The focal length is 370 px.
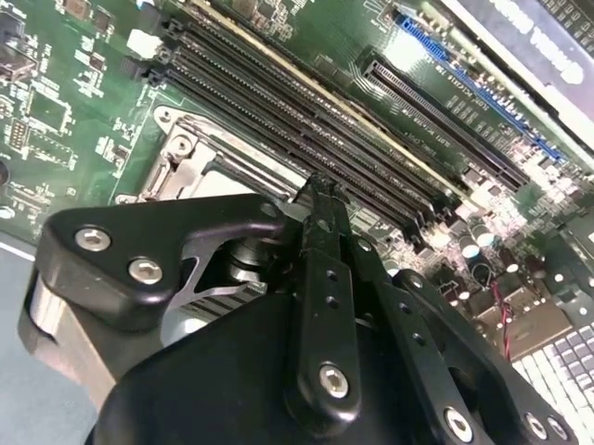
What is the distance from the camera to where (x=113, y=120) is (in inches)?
6.48

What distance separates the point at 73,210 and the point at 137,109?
0.337 feet

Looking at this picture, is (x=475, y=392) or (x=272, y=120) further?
(x=272, y=120)

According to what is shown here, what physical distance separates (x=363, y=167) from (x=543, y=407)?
0.112m

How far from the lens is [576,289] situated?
6.92 inches

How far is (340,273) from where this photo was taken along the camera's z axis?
0.309 feet

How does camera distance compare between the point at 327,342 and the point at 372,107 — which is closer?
the point at 327,342

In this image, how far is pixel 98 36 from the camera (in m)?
0.144

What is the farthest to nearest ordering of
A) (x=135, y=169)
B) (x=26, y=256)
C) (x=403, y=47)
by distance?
(x=26, y=256) → (x=135, y=169) → (x=403, y=47)

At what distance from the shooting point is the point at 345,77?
148mm

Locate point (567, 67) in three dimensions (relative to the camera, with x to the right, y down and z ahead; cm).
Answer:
(5.7, -3.2, 7.7)

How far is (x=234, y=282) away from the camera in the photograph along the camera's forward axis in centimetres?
10.7

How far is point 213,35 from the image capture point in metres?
0.138

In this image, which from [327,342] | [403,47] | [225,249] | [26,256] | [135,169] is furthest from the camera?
[26,256]

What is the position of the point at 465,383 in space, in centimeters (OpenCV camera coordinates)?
(4.3, 4.1, 9.2)

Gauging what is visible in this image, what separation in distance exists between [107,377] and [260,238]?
5.4 cm

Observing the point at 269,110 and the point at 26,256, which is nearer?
the point at 269,110

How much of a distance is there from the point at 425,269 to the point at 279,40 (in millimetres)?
141

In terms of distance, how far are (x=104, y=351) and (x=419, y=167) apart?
14.6 cm

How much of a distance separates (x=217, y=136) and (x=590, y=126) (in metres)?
0.130

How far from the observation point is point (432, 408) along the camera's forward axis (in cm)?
6.4

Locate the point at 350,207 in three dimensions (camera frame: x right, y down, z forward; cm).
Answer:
(2.7, -0.7, 18.4)

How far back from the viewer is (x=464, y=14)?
0.072m
